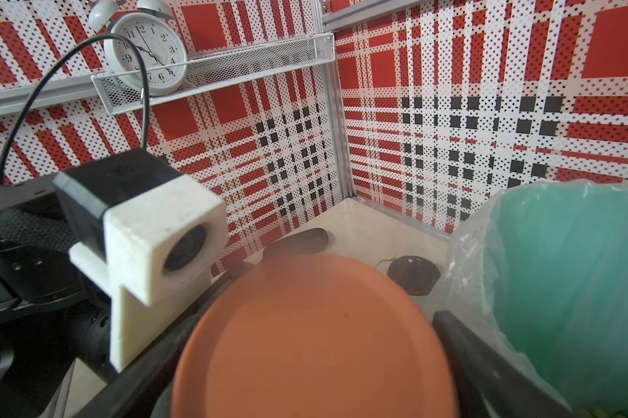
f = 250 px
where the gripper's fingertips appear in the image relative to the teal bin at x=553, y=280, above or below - Below
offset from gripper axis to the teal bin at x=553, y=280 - 8.8in right, 3.3in down
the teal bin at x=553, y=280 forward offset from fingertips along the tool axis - 4.5in
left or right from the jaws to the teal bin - Right
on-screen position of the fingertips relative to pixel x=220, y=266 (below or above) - Below
